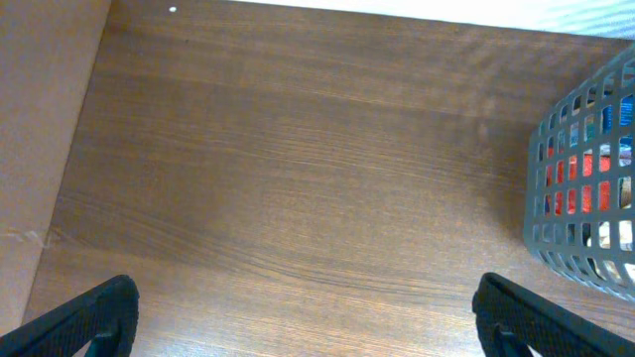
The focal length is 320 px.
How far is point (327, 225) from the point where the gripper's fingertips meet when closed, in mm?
362

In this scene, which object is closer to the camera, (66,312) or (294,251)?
(66,312)

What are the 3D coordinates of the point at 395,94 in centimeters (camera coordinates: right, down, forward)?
(11.4, -12.7, 48.1)

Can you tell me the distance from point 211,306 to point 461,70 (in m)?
0.50

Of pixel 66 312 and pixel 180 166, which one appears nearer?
pixel 66 312

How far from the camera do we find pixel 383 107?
1.571 feet

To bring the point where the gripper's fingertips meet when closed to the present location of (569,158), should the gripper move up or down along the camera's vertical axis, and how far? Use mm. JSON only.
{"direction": "up", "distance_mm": 57}

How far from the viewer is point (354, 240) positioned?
17.72 inches

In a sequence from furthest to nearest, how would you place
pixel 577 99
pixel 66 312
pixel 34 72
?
pixel 34 72
pixel 577 99
pixel 66 312

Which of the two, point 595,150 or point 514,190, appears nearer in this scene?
point 595,150

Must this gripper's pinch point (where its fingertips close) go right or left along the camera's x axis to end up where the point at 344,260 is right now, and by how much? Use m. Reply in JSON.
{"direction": "right", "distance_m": 0.037}

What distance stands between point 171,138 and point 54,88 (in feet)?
0.56

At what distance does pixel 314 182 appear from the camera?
46.7 centimetres

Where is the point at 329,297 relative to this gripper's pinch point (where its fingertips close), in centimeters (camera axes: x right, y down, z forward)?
(1.6, 12.7, 34.5)

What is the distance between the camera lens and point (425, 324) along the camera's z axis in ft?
1.40

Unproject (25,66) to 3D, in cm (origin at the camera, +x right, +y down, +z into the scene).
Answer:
(-37.9, -14.5, 41.2)

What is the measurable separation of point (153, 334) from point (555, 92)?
67.1 cm

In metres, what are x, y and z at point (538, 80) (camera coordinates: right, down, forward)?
(0.324, -0.146, 0.471)

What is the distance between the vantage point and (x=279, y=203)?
0.47m

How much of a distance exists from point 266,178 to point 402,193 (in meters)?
0.20

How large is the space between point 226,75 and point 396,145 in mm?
283

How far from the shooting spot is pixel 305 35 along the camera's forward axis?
0.51 metres

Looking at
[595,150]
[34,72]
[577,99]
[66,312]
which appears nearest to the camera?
[66,312]

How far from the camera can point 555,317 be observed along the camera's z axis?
70mm

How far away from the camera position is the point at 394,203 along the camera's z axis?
1.491 ft

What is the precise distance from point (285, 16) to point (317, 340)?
488mm

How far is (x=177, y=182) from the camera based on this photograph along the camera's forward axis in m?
0.48
